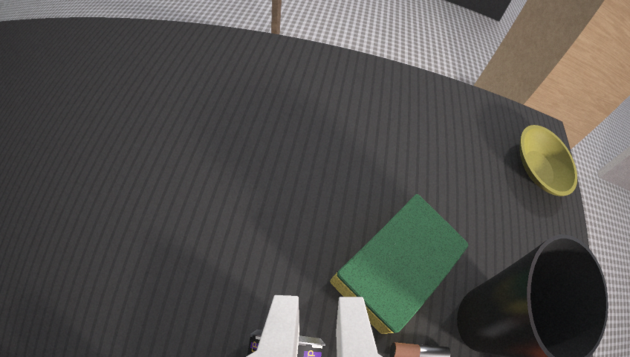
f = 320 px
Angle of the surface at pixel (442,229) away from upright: 90 deg
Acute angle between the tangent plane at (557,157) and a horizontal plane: 45 deg
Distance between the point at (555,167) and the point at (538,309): 212 mm
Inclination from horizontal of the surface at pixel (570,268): 83 deg
